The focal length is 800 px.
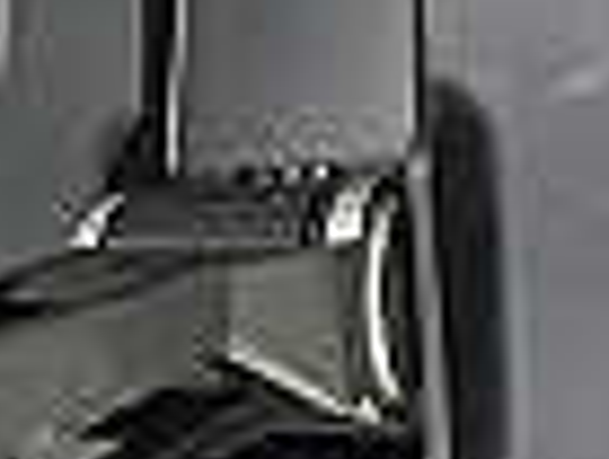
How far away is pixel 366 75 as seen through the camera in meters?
0.480

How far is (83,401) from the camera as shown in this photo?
21.7 centimetres

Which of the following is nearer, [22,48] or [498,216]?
[498,216]

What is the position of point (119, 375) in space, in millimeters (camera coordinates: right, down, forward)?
(-54, 42, 230)

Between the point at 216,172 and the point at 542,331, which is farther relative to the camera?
the point at 216,172

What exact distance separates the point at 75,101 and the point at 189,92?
0.082 metres

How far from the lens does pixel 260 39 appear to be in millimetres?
520

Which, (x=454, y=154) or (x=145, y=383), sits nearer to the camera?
(x=145, y=383)

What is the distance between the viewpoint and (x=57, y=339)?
0.685 ft

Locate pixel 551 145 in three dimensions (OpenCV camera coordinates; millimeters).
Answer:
(122, -43, 409)

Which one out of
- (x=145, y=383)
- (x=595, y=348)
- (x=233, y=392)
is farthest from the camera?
(x=595, y=348)

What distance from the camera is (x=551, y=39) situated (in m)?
0.412

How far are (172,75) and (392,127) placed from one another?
6.54 inches

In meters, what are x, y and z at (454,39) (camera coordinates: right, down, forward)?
(0.080, -0.102, 0.429)

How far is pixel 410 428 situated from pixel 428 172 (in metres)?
0.142

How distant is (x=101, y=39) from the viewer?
534 millimetres

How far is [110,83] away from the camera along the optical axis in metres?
0.530

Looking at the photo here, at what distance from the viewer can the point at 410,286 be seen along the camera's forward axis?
1.300 ft

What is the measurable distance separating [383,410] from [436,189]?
4.56 inches

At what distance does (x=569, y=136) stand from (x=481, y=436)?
0.155 m

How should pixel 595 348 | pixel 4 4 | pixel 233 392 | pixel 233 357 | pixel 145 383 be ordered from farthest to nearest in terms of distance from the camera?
pixel 4 4
pixel 595 348
pixel 233 392
pixel 233 357
pixel 145 383

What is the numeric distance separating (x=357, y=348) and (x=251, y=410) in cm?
5.7

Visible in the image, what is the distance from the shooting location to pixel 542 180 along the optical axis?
409 mm
